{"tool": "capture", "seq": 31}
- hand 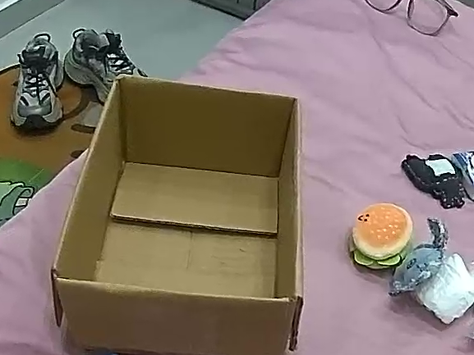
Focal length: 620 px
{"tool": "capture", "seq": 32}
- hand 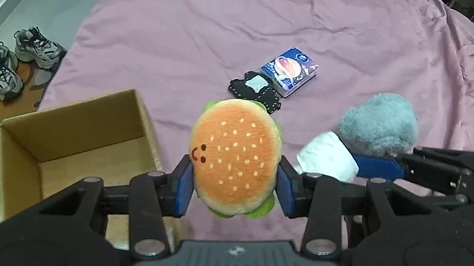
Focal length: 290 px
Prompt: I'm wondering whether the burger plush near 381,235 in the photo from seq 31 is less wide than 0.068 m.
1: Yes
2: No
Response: 1

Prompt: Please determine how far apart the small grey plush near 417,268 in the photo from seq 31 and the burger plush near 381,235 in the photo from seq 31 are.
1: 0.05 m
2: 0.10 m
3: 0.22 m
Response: 1

